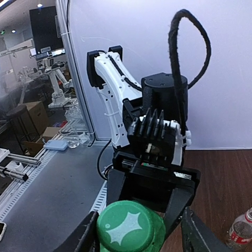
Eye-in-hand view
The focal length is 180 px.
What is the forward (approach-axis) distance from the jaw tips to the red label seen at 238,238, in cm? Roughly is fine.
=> Only counting the approach direction, the red label seen at 238,238 is forward of the fingertip plane by 10 centimeters.
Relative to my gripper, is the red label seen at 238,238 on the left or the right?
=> To grasp the red label seen at 238,238, the jaws have to slide right.
